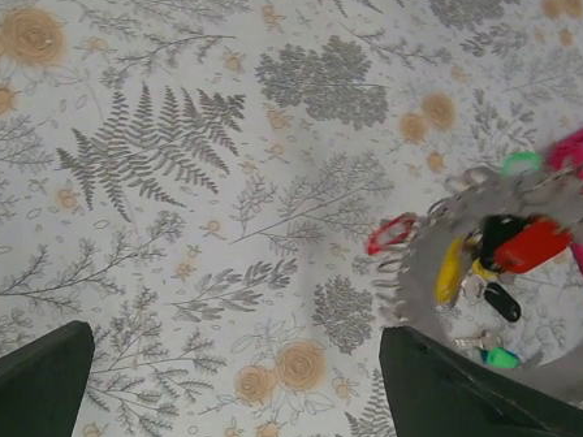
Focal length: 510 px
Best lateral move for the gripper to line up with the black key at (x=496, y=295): right.
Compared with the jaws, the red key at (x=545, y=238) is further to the right in the image.
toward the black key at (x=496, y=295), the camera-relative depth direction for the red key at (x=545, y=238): farther
